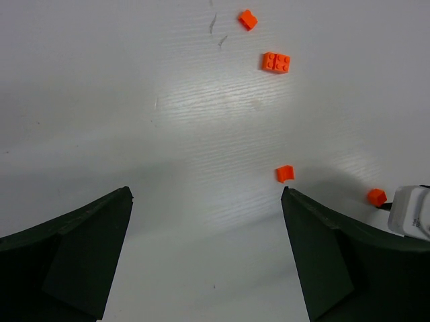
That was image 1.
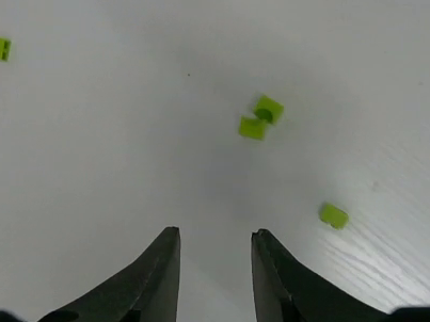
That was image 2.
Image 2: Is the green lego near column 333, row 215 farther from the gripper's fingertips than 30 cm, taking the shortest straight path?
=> no
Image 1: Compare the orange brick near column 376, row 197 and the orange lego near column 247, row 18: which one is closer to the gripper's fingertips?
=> the orange lego
